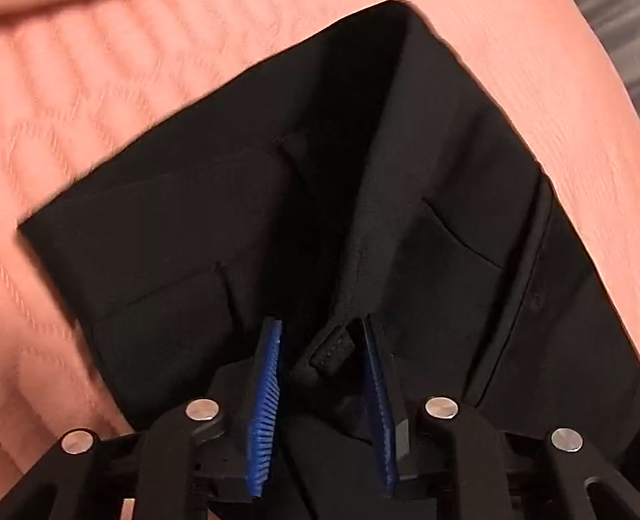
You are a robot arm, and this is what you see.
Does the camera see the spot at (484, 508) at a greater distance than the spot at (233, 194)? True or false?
false

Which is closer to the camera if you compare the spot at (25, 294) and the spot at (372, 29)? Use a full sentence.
Of the spot at (25, 294) and the spot at (372, 29), nearest the camera position is the spot at (25, 294).

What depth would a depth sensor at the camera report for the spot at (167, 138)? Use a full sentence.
The camera's distance to the spot at (167, 138) comes out to 5.5 inches.

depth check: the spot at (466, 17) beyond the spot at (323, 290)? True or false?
true

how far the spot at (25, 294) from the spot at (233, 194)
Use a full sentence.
The straight-line distance between the spot at (25, 294) and the spot at (233, 194) is 3.2 inches.

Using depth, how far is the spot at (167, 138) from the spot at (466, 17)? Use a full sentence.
The 3D distance between the spot at (167, 138) and the spot at (466, 17) comes to 13.0 inches.

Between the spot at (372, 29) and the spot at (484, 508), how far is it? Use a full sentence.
The straight-line distance between the spot at (484, 508) and the spot at (372, 29) is 6.9 inches.

